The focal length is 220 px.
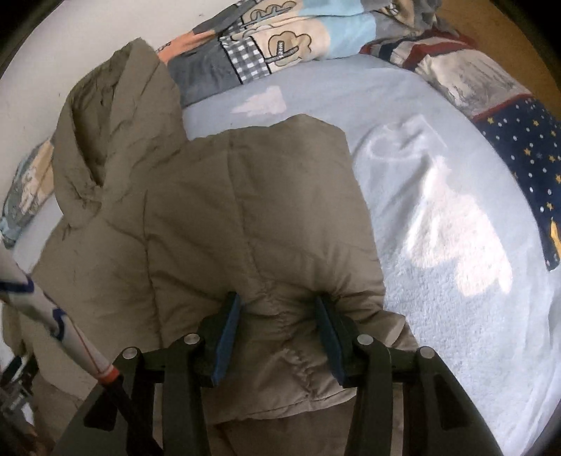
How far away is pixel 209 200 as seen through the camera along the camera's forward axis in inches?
4.77

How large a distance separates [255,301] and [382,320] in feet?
0.214

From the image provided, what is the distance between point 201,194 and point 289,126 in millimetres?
70

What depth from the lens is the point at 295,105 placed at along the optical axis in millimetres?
264

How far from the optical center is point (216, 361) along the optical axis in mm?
66

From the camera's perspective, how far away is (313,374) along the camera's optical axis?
0.264ft

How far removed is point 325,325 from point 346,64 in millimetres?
481

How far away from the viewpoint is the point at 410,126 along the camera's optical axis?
0.631ft

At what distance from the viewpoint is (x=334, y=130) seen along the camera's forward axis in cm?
12.7

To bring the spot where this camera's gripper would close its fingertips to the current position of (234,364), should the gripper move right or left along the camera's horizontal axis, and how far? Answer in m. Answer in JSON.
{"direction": "left", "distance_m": 0.021}

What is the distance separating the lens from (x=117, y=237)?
12.8cm

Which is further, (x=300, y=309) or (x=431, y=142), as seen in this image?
(x=431, y=142)

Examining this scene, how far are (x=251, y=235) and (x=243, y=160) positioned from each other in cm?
5.2

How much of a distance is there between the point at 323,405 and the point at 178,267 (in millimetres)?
106

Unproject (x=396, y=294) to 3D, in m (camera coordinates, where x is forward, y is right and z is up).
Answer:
(0.124, 0.079, -0.035)

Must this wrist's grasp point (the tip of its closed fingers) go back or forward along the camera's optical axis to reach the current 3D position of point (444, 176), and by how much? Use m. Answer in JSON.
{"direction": "forward", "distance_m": 0.024}

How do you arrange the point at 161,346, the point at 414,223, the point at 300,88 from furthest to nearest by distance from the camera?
1. the point at 300,88
2. the point at 414,223
3. the point at 161,346

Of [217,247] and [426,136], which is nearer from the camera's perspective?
[217,247]

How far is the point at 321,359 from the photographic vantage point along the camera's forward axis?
0.085 meters

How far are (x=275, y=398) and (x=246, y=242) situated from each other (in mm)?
76

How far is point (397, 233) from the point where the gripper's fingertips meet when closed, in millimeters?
98

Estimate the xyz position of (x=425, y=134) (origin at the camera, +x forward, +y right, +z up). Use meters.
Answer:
(0.183, 0.173, 0.124)

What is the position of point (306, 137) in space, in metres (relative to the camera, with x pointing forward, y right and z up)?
(0.118, 0.018, 0.063)

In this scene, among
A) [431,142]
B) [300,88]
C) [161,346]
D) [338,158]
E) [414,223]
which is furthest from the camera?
[300,88]

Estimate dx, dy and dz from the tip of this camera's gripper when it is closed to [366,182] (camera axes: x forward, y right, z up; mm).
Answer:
(37, 75, 87)

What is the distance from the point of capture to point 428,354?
59mm

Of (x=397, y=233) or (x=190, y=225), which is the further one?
(x=397, y=233)
